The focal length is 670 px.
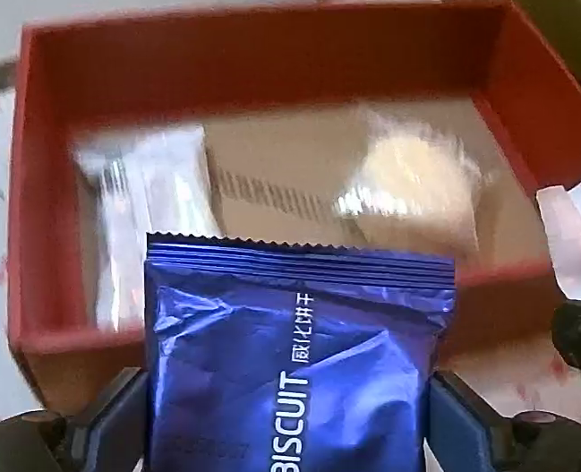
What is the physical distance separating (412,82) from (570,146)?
0.358ft

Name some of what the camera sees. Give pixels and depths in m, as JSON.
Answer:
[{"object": "wafer biscuit pack", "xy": [293, 416], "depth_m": 0.142}]

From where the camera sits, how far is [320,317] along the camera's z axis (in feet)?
0.505

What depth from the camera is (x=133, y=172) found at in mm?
313

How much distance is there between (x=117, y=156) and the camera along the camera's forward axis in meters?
0.322

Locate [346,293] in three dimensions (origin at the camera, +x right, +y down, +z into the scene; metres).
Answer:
(0.013, 0.013, 0.158)

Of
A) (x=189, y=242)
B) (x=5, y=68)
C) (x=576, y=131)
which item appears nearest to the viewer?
(x=189, y=242)

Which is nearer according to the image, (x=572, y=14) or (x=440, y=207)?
(x=440, y=207)

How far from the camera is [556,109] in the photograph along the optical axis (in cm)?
34.9

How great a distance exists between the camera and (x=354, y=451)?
13.8 cm

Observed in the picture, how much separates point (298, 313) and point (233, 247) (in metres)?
0.023

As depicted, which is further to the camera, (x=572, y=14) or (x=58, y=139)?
(x=572, y=14)

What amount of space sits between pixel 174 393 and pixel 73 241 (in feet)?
0.630

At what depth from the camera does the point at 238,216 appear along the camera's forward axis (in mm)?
337

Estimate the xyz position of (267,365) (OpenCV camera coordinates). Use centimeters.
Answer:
(-0.5, 2.9, 14.8)

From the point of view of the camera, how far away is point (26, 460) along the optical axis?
3.41 inches

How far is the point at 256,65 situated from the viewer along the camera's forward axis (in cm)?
36.5
